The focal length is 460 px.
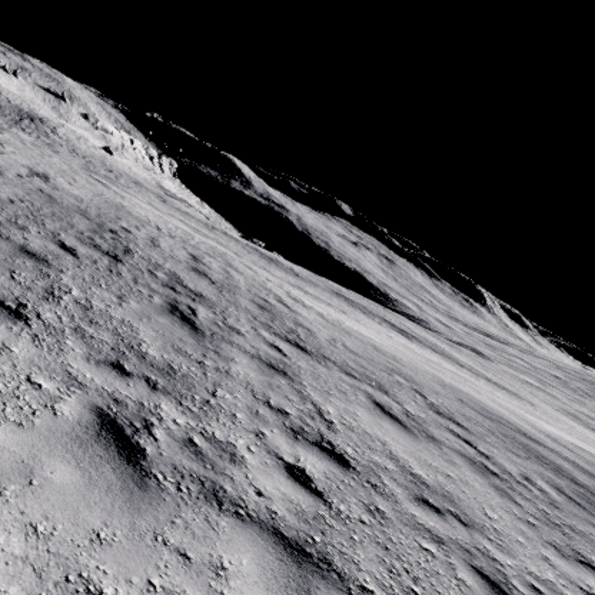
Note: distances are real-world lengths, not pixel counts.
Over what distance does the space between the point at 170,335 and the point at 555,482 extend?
8584 millimetres

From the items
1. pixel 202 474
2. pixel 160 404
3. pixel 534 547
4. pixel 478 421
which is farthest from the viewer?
pixel 478 421

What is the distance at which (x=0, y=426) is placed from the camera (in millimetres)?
3008

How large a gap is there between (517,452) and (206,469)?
907cm

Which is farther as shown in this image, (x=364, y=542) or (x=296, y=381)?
(x=296, y=381)

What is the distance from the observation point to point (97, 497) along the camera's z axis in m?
2.88

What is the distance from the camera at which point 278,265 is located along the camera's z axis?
174 feet

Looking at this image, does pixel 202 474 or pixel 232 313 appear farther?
pixel 232 313

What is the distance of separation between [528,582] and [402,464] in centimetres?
193

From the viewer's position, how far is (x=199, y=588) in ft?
8.57

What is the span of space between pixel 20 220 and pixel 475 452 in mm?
9441

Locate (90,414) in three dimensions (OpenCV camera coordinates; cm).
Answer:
(-181, 103, 374)

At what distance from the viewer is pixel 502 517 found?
6501mm

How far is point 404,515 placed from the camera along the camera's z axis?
501 cm

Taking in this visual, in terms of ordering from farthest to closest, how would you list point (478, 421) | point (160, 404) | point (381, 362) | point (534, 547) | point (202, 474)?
point (381, 362) > point (478, 421) > point (534, 547) > point (160, 404) > point (202, 474)

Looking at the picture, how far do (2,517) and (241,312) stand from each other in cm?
754

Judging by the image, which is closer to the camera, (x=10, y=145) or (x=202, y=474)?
(x=202, y=474)

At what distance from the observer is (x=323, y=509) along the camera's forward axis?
14.0 feet

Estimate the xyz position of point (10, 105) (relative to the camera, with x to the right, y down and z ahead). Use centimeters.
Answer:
(-3842, -2542, 6047)

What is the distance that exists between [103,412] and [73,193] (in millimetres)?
10594

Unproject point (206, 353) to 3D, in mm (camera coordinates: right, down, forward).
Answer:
(-1340, 851, 6540)

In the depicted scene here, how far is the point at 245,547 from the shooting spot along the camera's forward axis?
10.5ft

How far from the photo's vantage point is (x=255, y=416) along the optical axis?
5433 mm
